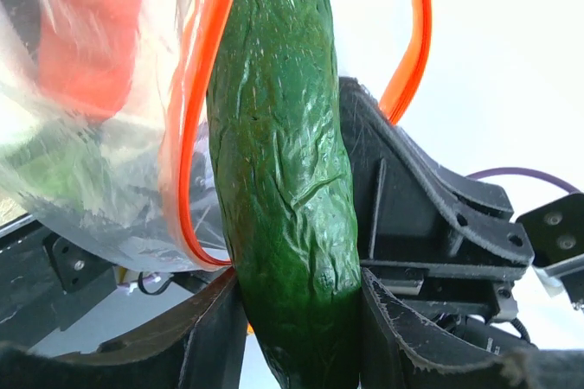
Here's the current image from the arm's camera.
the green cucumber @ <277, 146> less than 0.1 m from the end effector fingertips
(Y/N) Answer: Y.
